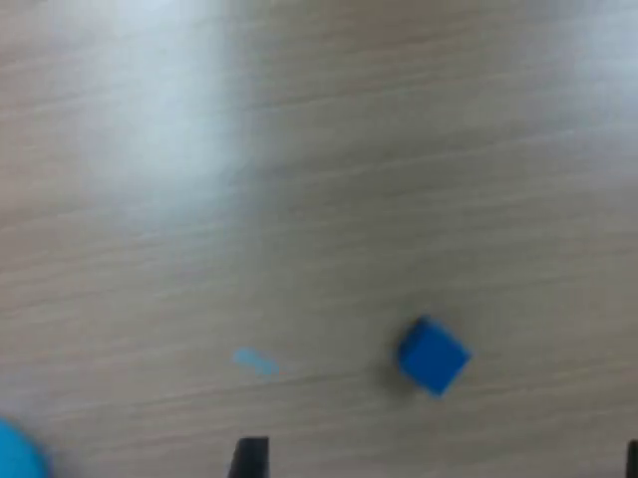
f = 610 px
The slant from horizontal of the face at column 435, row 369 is 7 degrees.
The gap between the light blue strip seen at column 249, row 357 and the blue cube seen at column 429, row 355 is 6.3 centimetres.
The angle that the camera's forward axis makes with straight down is 3 degrees.
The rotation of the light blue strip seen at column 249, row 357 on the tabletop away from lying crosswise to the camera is 25 degrees.
